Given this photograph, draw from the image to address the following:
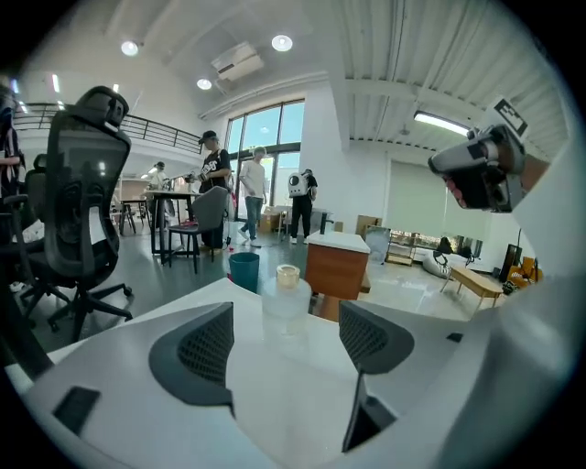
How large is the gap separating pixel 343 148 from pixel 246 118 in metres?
4.054

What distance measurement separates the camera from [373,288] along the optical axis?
5.583 feet

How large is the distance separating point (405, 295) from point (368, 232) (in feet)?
5.038

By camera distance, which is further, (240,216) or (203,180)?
(240,216)

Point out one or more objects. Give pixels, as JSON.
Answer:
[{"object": "small clear pale-capped plastic bottle", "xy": [286, 291]}]

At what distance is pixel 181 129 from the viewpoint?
3716mm

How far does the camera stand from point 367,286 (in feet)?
5.233

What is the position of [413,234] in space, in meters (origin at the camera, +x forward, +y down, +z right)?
(2.727, -0.019, 3.015)

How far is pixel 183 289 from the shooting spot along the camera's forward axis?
86.2cm

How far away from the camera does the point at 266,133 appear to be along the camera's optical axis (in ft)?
13.427

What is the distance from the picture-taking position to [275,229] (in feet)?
12.183

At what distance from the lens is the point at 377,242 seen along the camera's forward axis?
8.772 feet

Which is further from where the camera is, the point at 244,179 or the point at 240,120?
the point at 240,120

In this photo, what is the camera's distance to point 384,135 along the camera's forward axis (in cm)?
232.8

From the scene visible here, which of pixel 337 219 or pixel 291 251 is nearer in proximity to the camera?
pixel 291 251

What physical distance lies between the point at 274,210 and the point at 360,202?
222.8 centimetres

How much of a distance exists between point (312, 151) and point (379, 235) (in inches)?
106.64

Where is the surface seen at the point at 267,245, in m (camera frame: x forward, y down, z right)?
(2.472, 0.186, -0.414)
